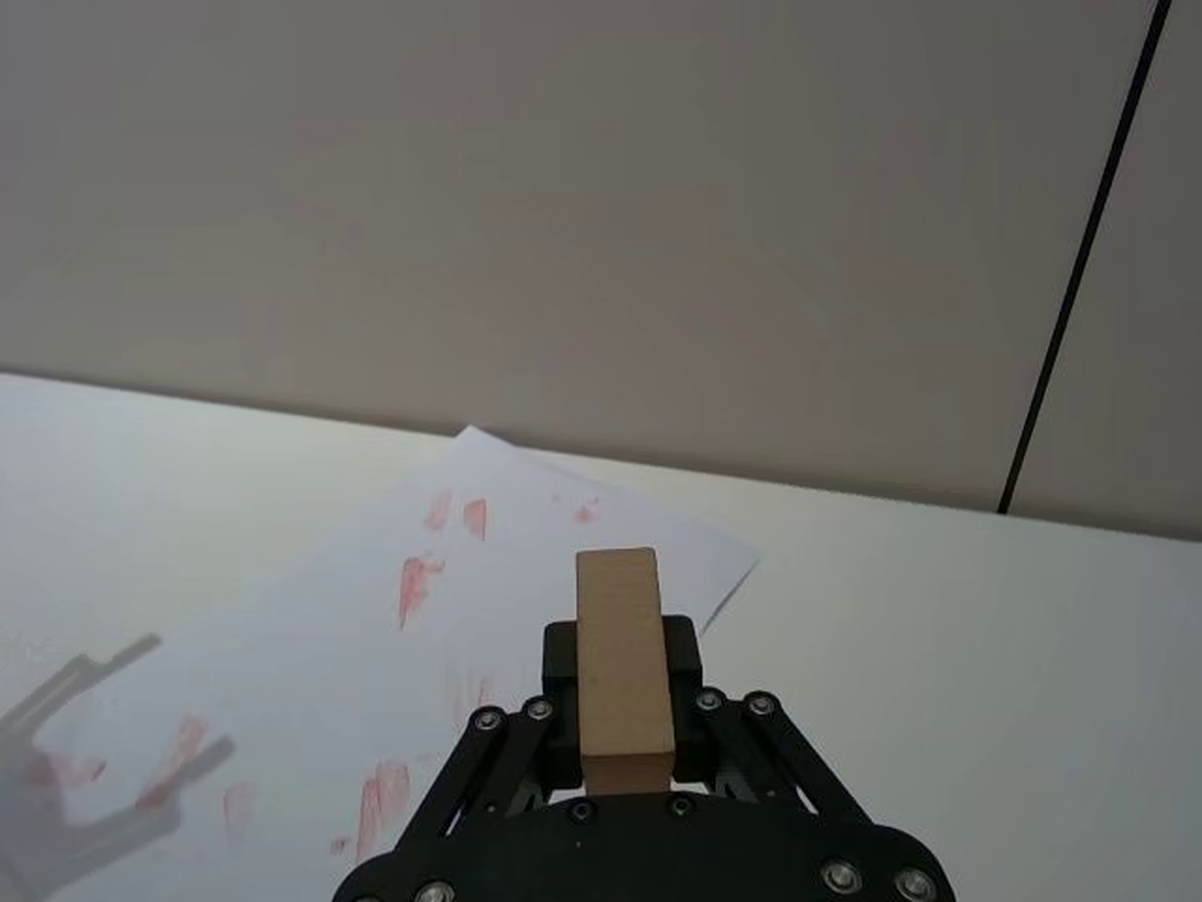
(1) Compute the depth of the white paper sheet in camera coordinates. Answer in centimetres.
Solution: 31.6 cm
